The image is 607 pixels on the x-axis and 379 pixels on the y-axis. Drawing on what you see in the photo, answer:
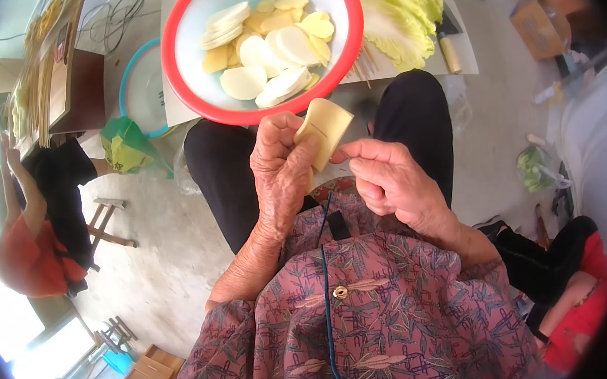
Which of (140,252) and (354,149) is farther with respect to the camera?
(140,252)

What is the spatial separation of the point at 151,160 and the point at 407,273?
75.8 cm

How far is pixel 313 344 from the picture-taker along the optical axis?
0.172 meters

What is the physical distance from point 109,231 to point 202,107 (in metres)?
1.163

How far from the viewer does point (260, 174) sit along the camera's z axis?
22.1cm

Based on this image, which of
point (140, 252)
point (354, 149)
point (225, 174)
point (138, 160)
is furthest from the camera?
point (140, 252)

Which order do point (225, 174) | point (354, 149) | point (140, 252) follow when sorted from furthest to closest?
point (140, 252) → point (225, 174) → point (354, 149)

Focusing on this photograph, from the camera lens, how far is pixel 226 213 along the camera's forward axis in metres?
0.354

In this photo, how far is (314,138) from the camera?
0.236 metres

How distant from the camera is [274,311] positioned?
0.206 metres

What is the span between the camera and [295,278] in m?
0.227

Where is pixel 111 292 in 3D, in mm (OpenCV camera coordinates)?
(-1354, 794, 1041)

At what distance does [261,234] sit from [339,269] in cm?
9.8

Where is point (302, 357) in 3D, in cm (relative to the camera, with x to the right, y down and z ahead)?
(0.1, 14.2, 15.1)

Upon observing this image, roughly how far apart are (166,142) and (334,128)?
784 millimetres

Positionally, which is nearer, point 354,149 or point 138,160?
point 354,149

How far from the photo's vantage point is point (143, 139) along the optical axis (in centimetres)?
57.4

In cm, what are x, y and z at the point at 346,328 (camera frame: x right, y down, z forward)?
(3.9, 12.1, 16.5)

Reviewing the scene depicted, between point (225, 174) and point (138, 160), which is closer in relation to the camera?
point (225, 174)

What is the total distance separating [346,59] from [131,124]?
2.064 feet

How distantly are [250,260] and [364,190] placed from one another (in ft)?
0.533

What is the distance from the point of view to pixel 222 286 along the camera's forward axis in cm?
27.6

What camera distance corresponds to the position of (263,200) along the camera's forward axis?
233 millimetres
